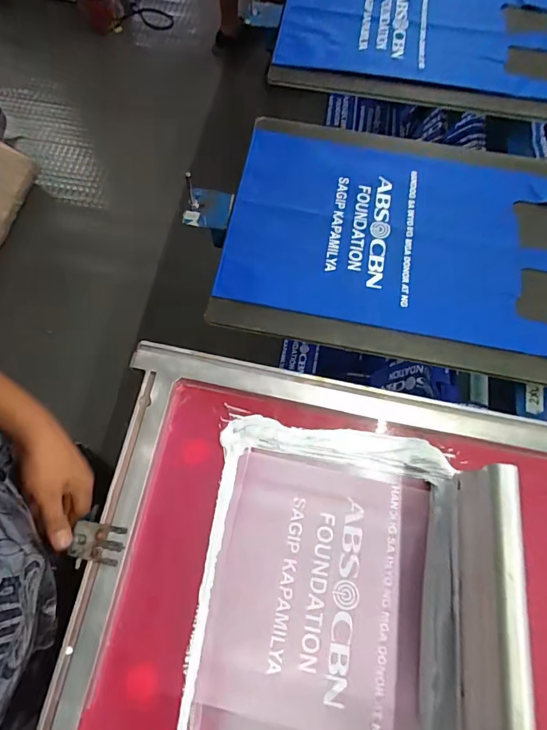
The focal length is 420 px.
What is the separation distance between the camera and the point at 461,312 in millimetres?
616

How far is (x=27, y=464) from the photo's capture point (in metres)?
0.418

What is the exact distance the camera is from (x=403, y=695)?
44.9 centimetres

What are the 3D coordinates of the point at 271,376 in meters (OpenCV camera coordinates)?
(-0.004, 0.014, 0.530)

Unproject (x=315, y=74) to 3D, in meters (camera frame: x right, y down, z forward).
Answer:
(0.076, -0.543, 0.782)

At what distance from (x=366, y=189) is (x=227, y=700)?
27.65 inches

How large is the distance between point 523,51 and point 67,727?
1240mm

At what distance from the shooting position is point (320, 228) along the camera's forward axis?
65.0 centimetres

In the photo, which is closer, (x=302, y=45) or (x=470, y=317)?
(x=470, y=317)

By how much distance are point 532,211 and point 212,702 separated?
0.790 m

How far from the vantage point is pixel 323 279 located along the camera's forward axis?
621 millimetres

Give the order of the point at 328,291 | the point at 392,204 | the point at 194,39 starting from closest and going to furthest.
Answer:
the point at 328,291 → the point at 392,204 → the point at 194,39

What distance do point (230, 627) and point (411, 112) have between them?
1431mm

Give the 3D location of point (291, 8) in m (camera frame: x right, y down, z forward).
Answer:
(0.033, -0.699, 0.814)

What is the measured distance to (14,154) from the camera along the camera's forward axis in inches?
57.60

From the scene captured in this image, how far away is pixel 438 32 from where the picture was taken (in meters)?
0.840

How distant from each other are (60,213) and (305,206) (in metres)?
1.288

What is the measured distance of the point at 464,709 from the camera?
0.401 meters

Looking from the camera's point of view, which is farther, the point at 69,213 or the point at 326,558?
the point at 69,213

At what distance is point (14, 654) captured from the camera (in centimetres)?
30.8

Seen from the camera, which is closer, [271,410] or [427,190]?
[271,410]

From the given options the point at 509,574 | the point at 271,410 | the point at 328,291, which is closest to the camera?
the point at 509,574

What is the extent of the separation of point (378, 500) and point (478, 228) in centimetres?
45.2
